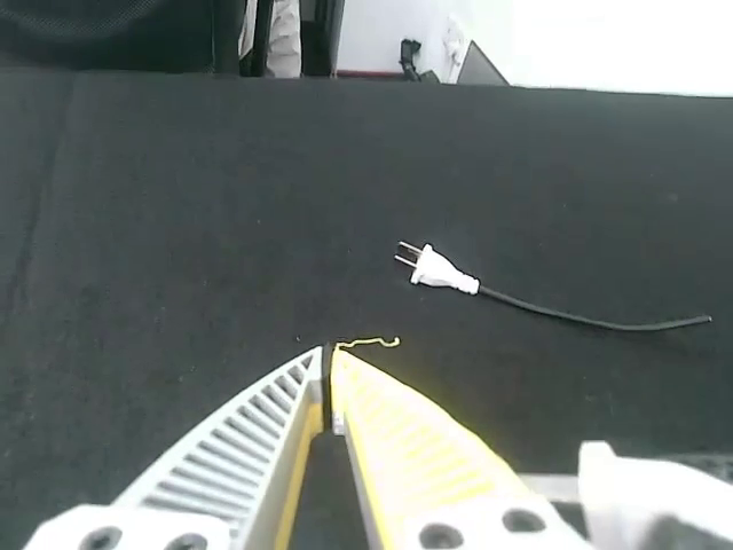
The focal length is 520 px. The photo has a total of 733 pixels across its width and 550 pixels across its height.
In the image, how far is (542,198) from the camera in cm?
40.2

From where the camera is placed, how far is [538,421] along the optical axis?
27.0 cm

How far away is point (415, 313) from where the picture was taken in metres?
0.304

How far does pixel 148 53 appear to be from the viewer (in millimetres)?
580

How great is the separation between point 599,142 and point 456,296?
0.842 ft

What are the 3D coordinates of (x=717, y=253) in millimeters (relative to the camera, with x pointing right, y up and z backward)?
(272, 11, -391)

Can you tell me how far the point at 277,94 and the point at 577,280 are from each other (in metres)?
0.276

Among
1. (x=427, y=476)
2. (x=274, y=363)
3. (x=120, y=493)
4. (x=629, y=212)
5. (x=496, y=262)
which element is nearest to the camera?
(x=427, y=476)

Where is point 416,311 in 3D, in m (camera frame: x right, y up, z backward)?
(0.037, -0.025, -0.306)

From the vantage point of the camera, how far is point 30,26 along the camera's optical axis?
1.746 feet

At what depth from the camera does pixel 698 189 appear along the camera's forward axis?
17.65 inches

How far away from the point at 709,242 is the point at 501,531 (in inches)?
16.43

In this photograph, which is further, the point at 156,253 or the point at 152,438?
the point at 156,253

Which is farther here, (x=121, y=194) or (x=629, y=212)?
(x=629, y=212)

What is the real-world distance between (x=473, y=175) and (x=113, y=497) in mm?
319

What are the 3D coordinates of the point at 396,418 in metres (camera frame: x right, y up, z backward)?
(0.008, -0.029, -0.102)

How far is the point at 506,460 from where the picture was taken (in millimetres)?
252

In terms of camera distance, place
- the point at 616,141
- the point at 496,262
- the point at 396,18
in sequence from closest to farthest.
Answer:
the point at 496,262 → the point at 616,141 → the point at 396,18

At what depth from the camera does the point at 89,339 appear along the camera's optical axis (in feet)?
0.847

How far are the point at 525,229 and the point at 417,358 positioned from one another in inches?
5.79

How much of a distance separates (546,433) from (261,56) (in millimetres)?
660

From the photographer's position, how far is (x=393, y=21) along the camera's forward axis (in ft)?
4.269

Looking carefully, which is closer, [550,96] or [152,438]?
[152,438]
